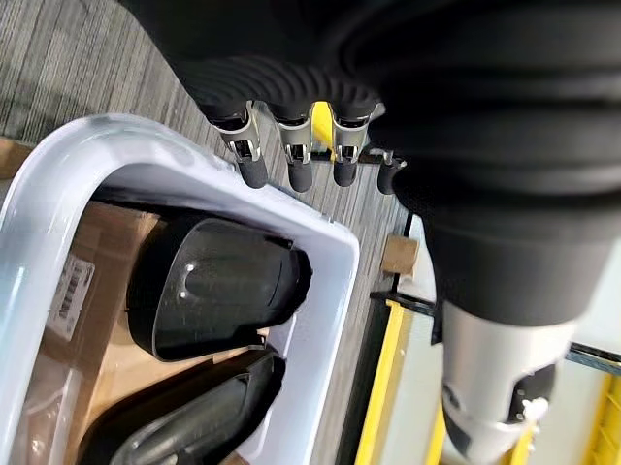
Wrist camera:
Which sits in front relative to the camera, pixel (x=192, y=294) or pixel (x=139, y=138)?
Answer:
Pixel (x=139, y=138)
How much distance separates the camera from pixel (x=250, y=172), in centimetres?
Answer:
Roughly 16.1 cm
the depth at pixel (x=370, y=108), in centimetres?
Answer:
Roughly 12.1 cm
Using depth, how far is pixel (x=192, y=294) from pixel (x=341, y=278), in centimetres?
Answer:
Roughly 23.3 cm
